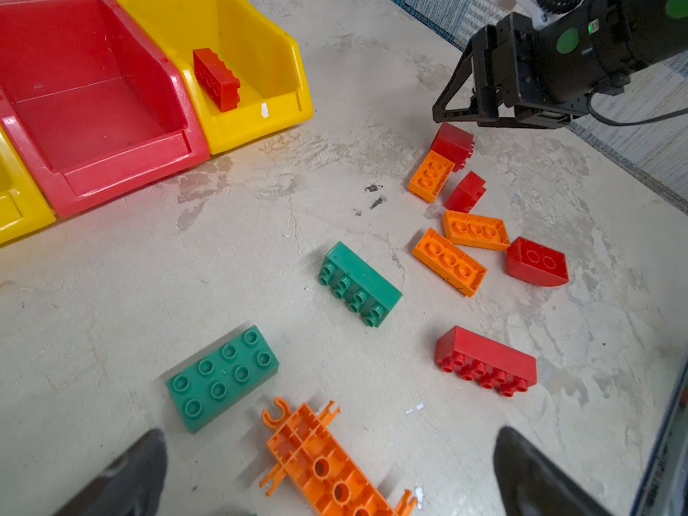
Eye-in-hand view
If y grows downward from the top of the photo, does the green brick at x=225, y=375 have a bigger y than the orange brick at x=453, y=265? yes
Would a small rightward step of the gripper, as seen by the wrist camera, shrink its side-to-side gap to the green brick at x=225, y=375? no
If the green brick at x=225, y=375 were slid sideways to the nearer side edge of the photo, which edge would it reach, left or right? left
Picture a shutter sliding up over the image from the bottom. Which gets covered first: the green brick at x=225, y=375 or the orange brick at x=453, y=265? the green brick
